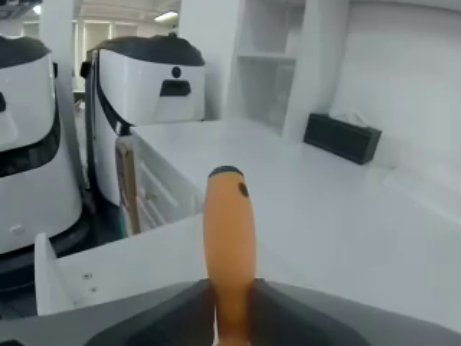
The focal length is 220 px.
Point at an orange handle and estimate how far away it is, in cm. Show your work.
Pixel: (228, 206)
Edge pixels: (206, 263), (254, 263)
Span in the image = 254 − 206 = 48 px
Actual span ≈ 2.4 cm
Depth = focal length × actual span / span in the image = 220 × 2.4 / 48 = 11.0 cm
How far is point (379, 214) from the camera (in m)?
0.352
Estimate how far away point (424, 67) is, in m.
0.498
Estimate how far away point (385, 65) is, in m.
0.586
